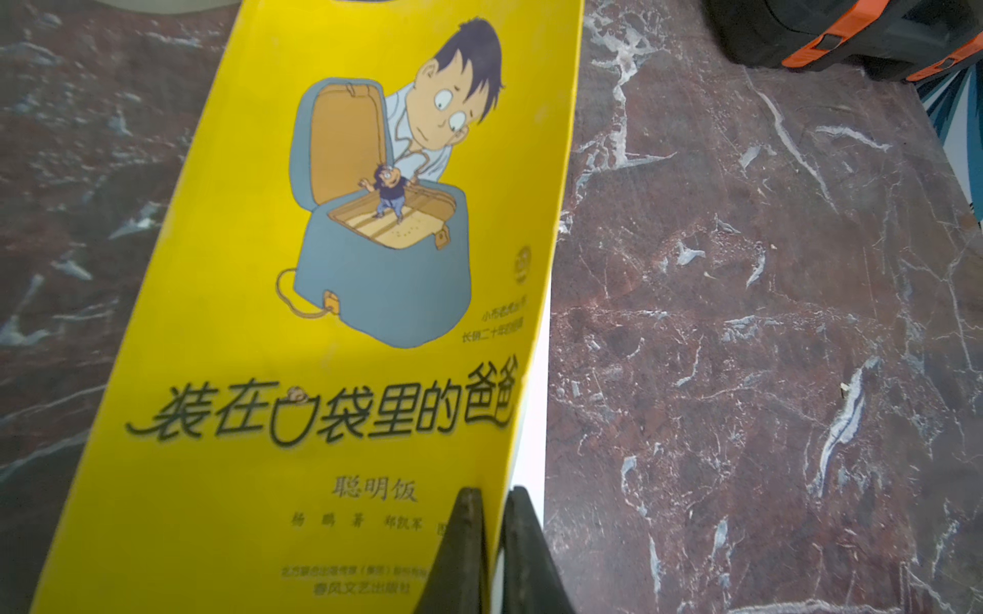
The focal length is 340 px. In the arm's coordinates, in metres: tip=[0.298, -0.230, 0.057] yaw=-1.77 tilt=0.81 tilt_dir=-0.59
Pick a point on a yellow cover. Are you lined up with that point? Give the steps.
Yellow cover: at (315, 389)
Where the gripper would land if lowered vertically: (447, 473)
Error right in the image ~ -0.049 m
Error up in the image ~ 0.029 m
Image right, in the arm's axes = (cos(yaw), sin(yaw)) = (cos(-1.77), sin(-1.77)) = (-0.198, -0.980)
Image up, in the arm's axes = (-sin(yaw), cos(yaw)) = (0.980, -0.198)
Move = error right * image right + error up * image up = -0.049 * (-0.198, -0.980) + 0.029 * (0.980, -0.198) = (0.038, 0.042) m
New position = tip + move = (0.298, -0.230) + (0.038, 0.042) = (0.336, -0.188) m
Length of the move = sqrt(0.038**2 + 0.042**2) = 0.057 m
Lined up (within 0.02 m)? 0.057 >= 0.02, so no
